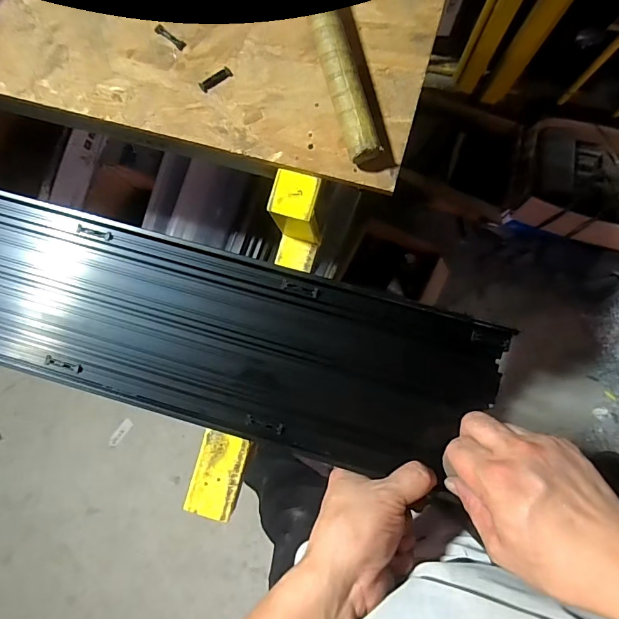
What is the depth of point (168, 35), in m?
0.41
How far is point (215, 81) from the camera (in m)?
0.40
